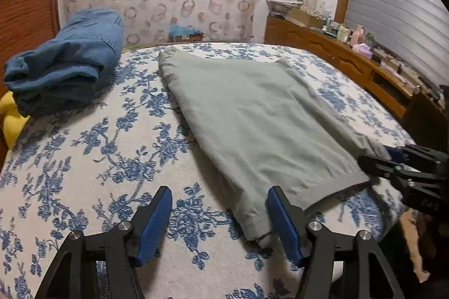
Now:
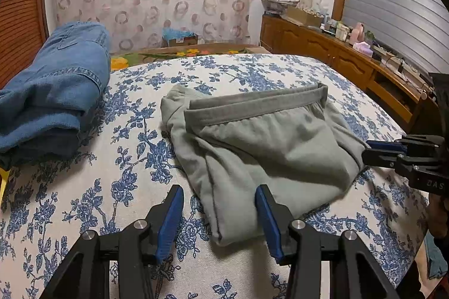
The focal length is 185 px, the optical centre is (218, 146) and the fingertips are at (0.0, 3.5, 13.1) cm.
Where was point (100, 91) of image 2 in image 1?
[115, 59]
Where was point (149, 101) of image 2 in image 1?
[153, 71]
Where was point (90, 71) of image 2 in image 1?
[110, 40]
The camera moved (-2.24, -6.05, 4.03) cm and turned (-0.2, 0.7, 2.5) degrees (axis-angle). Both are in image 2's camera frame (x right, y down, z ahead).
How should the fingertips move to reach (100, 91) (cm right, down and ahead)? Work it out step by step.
Match in image 1: (115, 59)
Lens distortion: too large to triangulate
Depth by eye ≈ 17.2 cm
Right of the camera ≈ -13.4 cm
Down from the camera ≈ -6.2 cm
From the fingertips = (right, down, depth) - fingertips = (-13.4, -6.2, 17.2) - (0.0, 3.5, 13.1) = (-13.4, -9.7, 4.1) cm
Between the fingers? no
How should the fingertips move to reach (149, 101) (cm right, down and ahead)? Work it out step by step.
Match in image 1: (153, 71)
Lens distortion: too large to triangulate
Depth by eye ≈ 23.2 cm
Right of the camera ≈ -9.4 cm
Down from the camera ≈ -6.0 cm
From the fingertips = (right, down, depth) - fingertips = (-9.4, -6.0, 23.2) - (0.0, 3.5, 13.1) = (-9.4, -9.5, 10.1) cm
Between the fingers? no
